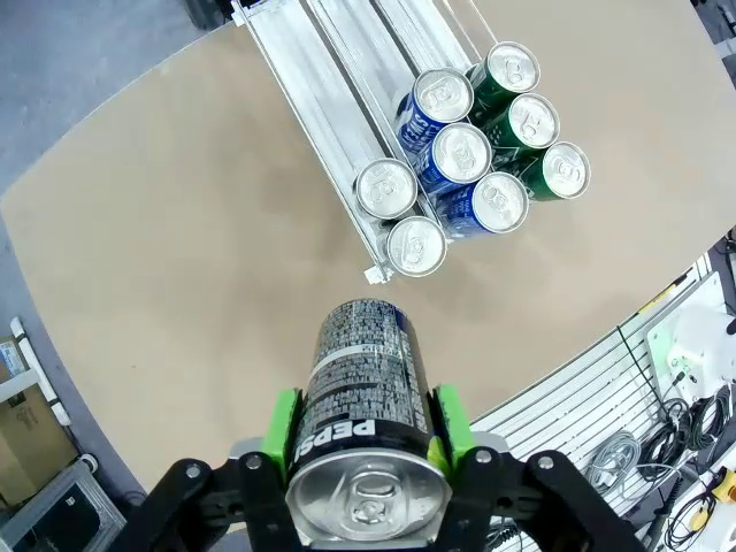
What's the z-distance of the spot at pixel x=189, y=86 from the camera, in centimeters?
The spot at pixel x=189, y=86 sits about 43.5 centimeters away.
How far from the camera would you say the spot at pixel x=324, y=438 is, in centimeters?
Somewhere near 10.7 centimeters.
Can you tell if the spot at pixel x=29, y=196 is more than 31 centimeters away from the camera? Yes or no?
yes
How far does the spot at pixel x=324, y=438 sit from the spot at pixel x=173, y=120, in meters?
Looks like 0.467 meters.
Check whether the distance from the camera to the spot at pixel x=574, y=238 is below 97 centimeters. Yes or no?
yes
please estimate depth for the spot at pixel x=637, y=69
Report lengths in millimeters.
Depth: 472 millimeters.
